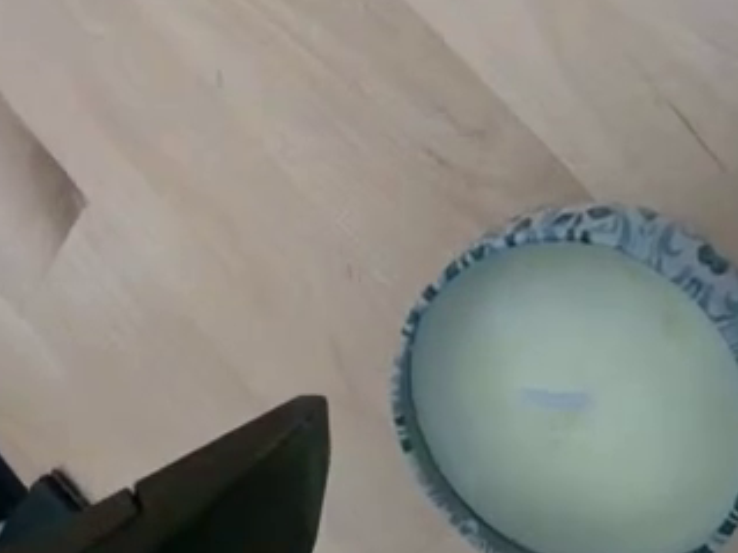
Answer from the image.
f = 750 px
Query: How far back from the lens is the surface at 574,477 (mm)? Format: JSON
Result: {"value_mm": 116}
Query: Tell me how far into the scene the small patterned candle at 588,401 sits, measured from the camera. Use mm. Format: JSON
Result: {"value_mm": 113}
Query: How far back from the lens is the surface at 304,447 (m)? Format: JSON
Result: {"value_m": 0.10}
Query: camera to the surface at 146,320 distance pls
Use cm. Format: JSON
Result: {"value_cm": 20}
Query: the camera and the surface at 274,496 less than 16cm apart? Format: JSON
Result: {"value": true}
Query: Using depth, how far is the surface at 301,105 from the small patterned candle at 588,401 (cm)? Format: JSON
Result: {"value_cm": 9}
